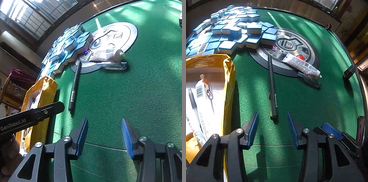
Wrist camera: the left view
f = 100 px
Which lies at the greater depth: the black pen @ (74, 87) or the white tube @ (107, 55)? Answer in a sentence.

Comparing the white tube @ (107, 55) and the black pen @ (74, 87), the more distant object is the black pen.

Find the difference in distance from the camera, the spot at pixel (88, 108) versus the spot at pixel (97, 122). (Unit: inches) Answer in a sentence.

The spot at pixel (88, 108) is farther from the camera than the spot at pixel (97, 122) by 1.0 in.

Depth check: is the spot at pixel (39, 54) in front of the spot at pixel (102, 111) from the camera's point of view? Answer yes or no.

No.

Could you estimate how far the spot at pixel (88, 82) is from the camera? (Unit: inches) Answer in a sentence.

By my estimate, the spot at pixel (88, 82) is 8.1 in from the camera.

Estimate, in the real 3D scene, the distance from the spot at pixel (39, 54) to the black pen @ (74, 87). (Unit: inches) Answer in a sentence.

The real-world distance between the spot at pixel (39, 54) and the black pen @ (74, 87) is approximately 78.4 in.

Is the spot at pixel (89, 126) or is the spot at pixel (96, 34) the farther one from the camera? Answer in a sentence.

For the spot at pixel (89, 126) versus the spot at pixel (96, 34), the deeper object is the spot at pixel (96, 34).

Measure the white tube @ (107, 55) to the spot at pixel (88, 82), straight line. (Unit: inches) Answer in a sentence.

The real-world distance between the white tube @ (107, 55) and the spot at pixel (88, 82) is approximately 2.8 in.

